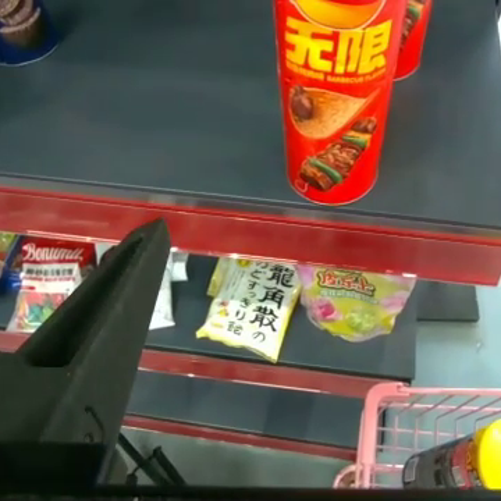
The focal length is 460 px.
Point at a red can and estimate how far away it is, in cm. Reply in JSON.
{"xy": [338, 35], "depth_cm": 19.4}
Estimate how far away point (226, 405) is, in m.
1.037
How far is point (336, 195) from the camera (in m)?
0.299
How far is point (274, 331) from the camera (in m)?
0.693
